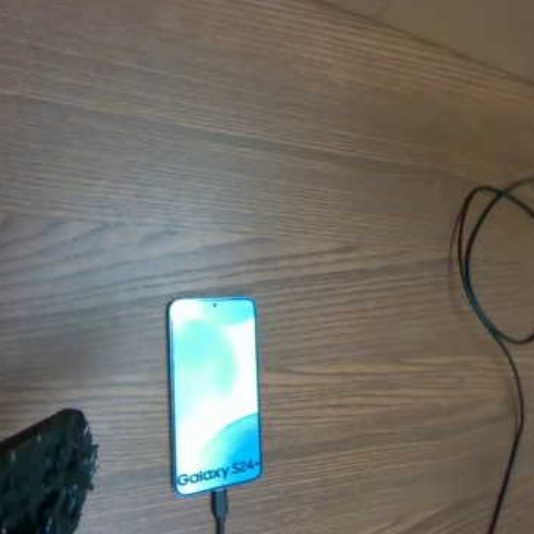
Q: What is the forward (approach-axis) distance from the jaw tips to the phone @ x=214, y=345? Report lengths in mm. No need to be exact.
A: 268 millimeters
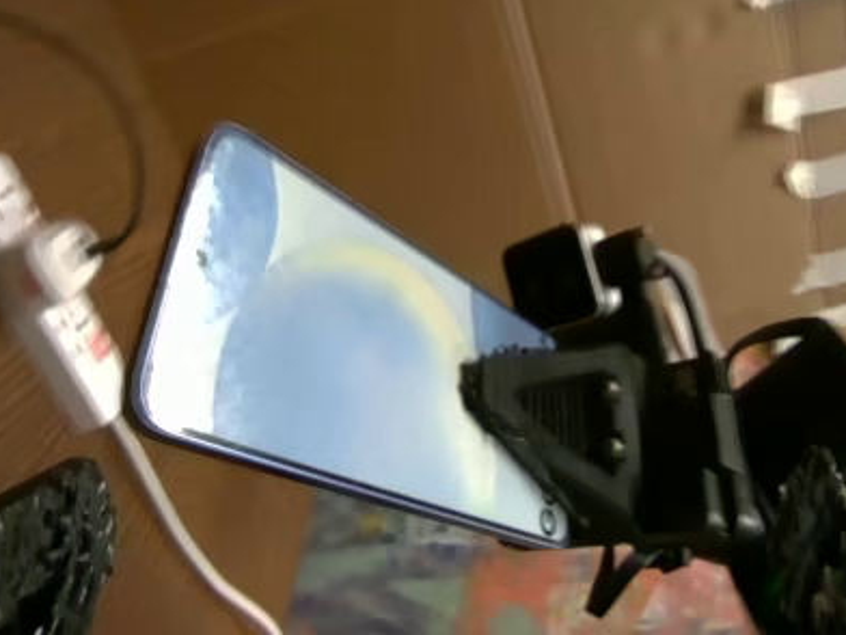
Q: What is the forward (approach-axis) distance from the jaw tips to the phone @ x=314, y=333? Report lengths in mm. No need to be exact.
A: 68 millimeters
